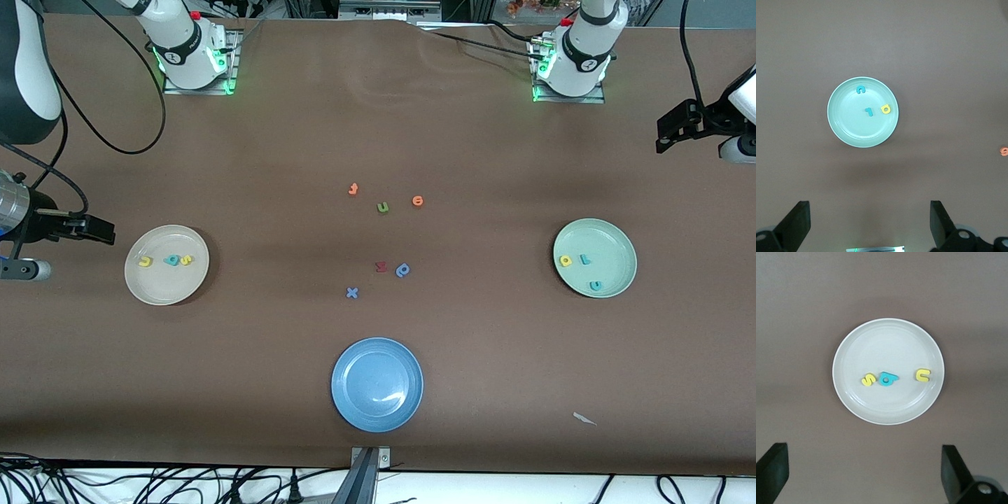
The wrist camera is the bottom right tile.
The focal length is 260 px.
> Vertical offset of the beige plate seen at <883, 340> w.r.t. gripper axis, gripper frame.
a) 5.0 centimeters up
b) 5.0 centimeters down
a
> lateral offset of the beige plate seen at <883, 340> from the gripper fingers? Answer in centimetres.
1.1 centimeters to the right
> From the tips of the fingers, how far forward along the approach axis is the beige plate seen at <883, 340>?
a) 69.1 centimeters
b) 14.3 centimeters
c) 151.6 centimeters
d) 31.5 centimeters
d
